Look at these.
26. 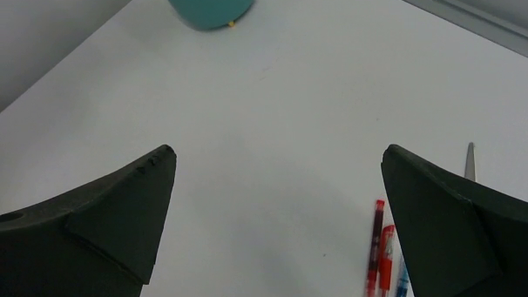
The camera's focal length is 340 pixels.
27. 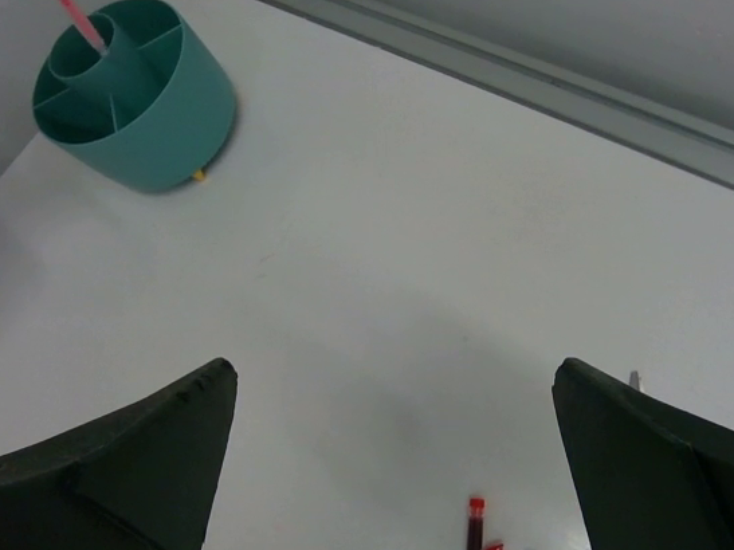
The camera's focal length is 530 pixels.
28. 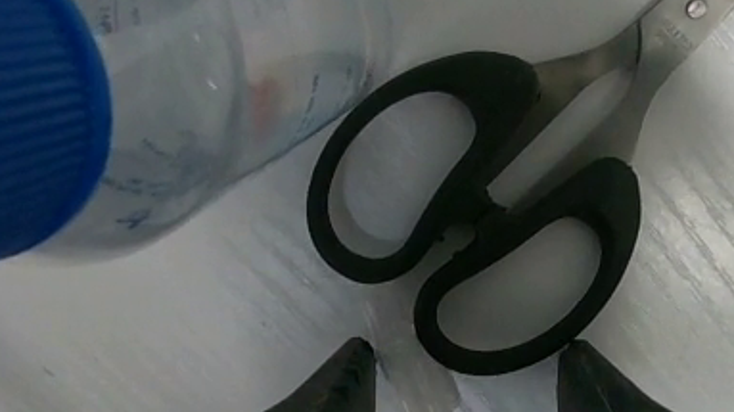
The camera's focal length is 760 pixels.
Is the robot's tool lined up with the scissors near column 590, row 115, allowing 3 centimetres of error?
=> No.
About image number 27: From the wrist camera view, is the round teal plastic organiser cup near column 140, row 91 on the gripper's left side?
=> Yes.
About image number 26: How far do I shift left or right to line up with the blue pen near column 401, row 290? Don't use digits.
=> Twelve centimetres right.
